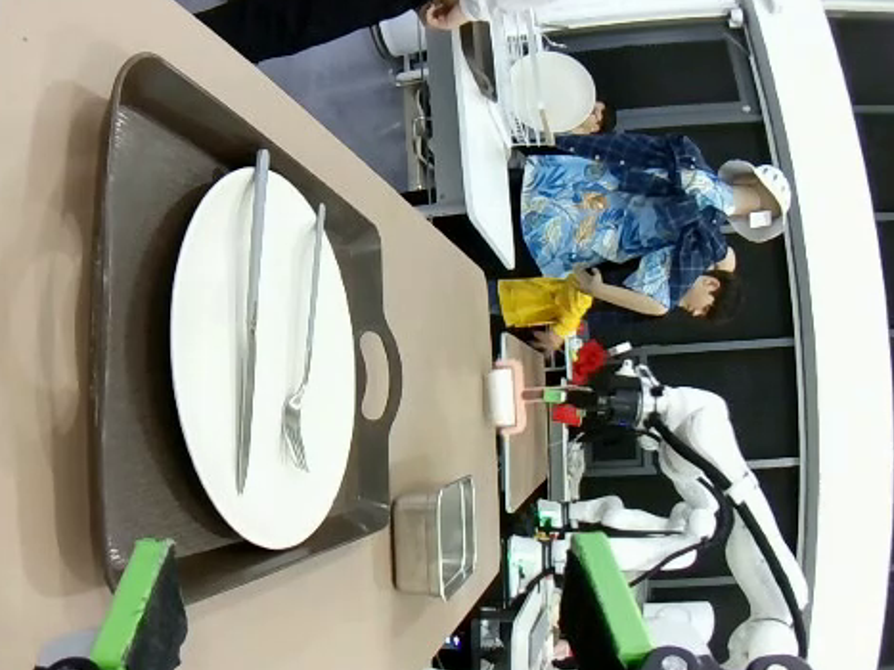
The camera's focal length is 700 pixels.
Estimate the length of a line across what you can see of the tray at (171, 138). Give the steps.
True size ~ 28.7 cm
Edges: (246, 121), (246, 582)
Size in pixels = 582 - 121 = 461 px
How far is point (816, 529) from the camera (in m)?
3.753
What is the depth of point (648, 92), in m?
4.524
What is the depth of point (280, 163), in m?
0.472
